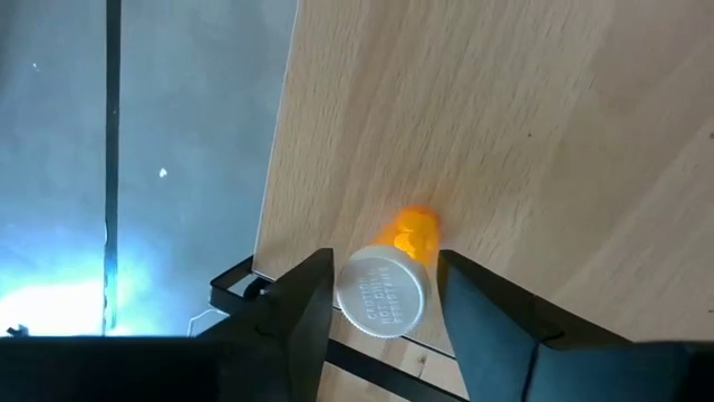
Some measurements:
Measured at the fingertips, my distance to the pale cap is 11 mm.
